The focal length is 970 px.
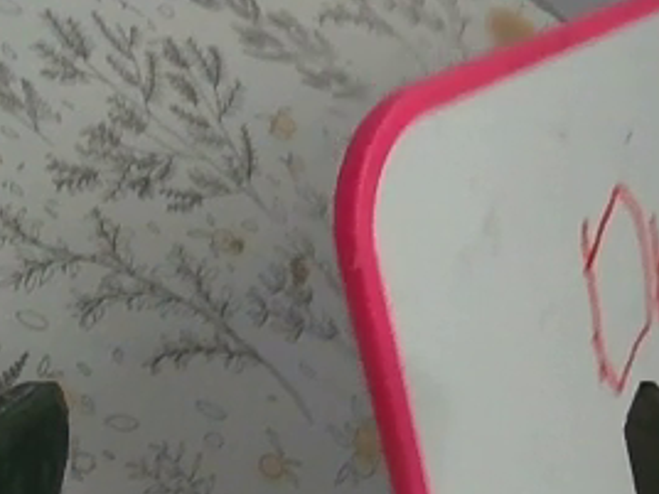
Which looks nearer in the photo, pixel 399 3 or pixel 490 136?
pixel 490 136

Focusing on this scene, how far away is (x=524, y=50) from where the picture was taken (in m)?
0.201

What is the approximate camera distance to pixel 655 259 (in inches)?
9.68

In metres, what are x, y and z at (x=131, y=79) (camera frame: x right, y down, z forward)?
(-0.078, -0.066, 0.387)

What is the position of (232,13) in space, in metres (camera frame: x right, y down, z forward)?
(-0.043, -0.103, 0.432)

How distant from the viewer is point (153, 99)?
1.272 ft

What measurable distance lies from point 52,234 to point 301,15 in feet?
0.573

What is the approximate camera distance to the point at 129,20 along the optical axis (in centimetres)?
40.2

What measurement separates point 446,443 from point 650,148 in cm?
9.8

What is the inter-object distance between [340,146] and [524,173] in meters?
0.224

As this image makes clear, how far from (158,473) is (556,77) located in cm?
18.3

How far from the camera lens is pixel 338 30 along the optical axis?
0.460 meters

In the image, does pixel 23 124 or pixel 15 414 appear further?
pixel 23 124

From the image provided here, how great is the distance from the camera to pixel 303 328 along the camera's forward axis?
0.366 meters

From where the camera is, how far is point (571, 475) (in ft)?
0.738

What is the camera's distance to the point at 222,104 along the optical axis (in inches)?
15.87

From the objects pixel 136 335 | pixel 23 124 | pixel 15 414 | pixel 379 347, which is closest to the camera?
pixel 15 414

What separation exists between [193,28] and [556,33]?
0.238 m

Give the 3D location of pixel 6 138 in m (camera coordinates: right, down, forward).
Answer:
(-0.115, -0.038, 0.348)

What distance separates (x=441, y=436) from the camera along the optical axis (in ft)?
0.625

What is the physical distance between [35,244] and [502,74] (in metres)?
0.195

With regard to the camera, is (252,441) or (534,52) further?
(252,441)

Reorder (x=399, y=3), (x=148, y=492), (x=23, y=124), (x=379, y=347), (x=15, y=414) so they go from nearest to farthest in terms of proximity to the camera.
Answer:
(x=15, y=414) < (x=379, y=347) < (x=148, y=492) < (x=23, y=124) < (x=399, y=3)
